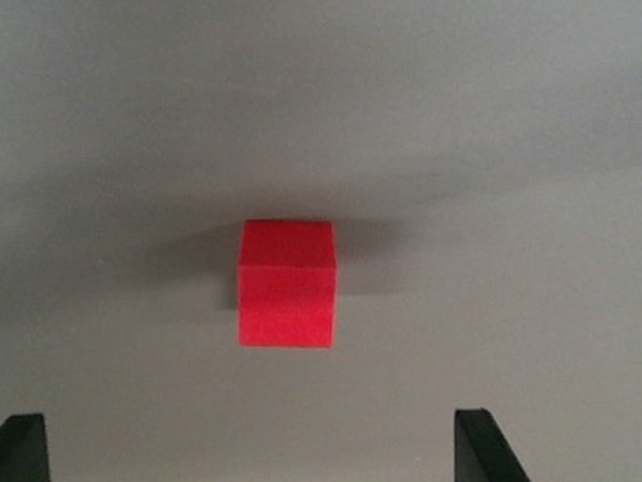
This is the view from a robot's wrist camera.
Along the camera's viewing axis, the red cube located at (286, 282) is 24.6cm out.
The 3D distance between point (118, 59) and the red cube located at (286, 282) comes to 9.9cm.
Point (32, 72) lies at roughly 23.9cm from the camera.
The difference in camera distance, point (95, 293) minus point (107, 43), is 4.9cm.
